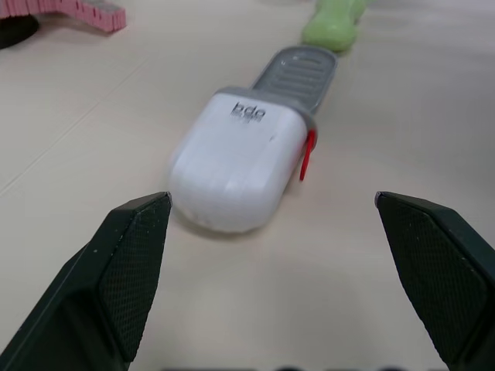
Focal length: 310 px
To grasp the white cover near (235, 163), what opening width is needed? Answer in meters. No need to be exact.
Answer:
I'd put it at 0.06 m.
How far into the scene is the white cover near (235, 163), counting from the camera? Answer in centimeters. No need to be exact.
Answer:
Close to 16 cm.
